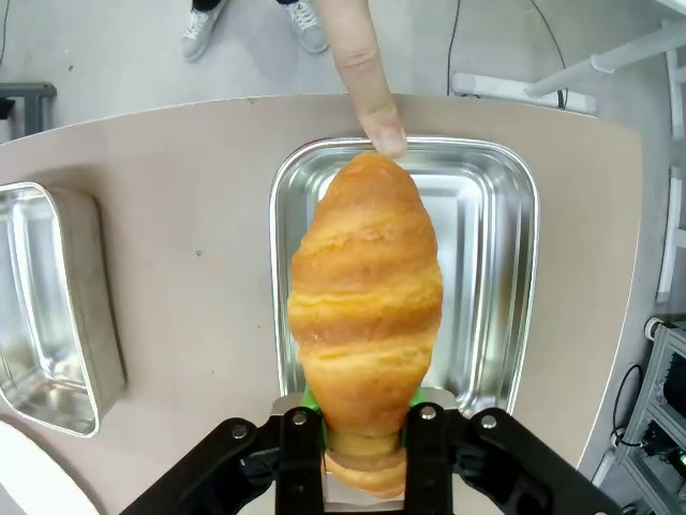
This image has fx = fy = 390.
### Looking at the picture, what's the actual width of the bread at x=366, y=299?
roughly 0.047m

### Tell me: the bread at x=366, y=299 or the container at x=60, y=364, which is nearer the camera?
the bread

